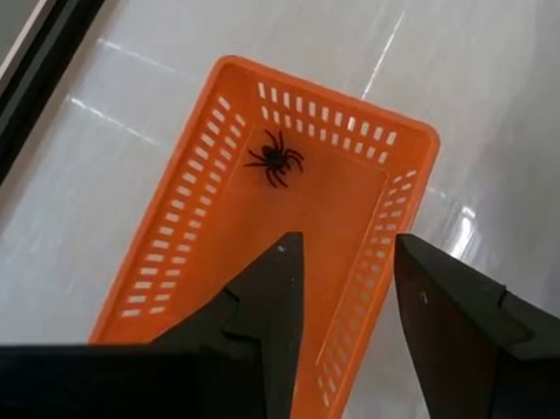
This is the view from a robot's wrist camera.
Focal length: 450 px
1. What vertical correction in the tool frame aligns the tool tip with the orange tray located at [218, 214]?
down by 5.3 centimetres
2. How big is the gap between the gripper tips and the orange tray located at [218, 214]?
15.9 centimetres
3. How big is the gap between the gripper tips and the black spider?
15.5 centimetres
